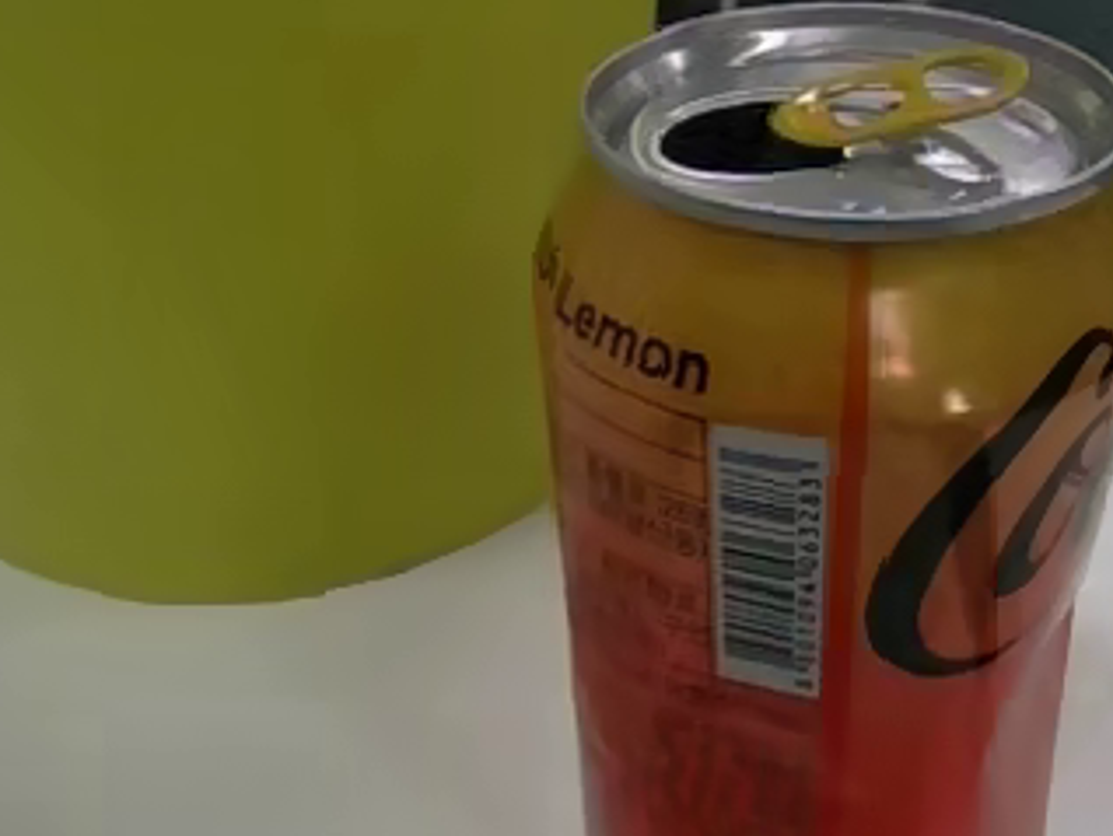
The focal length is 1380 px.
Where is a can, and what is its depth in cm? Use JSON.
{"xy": [841, 393], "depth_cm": 12.1}
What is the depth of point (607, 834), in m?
0.18
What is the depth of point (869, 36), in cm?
15.0
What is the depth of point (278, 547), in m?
0.26
